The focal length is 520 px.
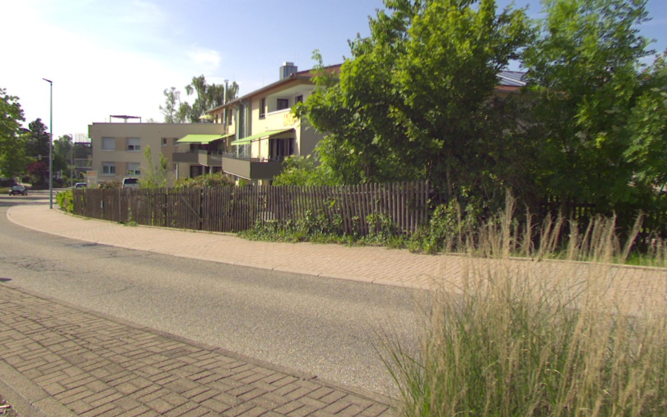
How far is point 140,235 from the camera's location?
1445 cm

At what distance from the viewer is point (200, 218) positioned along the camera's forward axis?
1468cm

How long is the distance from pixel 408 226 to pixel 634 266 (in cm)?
373

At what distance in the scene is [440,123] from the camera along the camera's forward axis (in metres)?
9.09

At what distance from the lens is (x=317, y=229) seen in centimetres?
1144

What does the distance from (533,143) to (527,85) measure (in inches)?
89.4

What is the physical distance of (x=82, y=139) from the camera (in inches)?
2510

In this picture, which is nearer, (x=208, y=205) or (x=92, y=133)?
(x=208, y=205)

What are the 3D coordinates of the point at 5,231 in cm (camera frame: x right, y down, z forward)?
(-1168, 78, 1797)

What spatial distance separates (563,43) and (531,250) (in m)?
3.64

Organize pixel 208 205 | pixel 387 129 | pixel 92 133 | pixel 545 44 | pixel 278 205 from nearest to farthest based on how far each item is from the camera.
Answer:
pixel 545 44 < pixel 387 129 < pixel 278 205 < pixel 208 205 < pixel 92 133

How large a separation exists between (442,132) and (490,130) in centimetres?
89

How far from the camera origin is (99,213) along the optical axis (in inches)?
791

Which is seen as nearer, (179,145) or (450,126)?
(450,126)

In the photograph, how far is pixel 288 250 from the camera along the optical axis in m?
10.4

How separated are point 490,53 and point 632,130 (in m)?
2.43

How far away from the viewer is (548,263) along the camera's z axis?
26.0ft

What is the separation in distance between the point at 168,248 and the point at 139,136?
52660 mm

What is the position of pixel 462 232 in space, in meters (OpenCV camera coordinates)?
(2.24, 0.39, 9.12)

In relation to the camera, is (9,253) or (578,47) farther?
(9,253)

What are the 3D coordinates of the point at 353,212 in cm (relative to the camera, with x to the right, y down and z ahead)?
(41, 8, 1075)

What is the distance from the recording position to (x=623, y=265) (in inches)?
297

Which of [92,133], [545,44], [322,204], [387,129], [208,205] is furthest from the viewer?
[92,133]
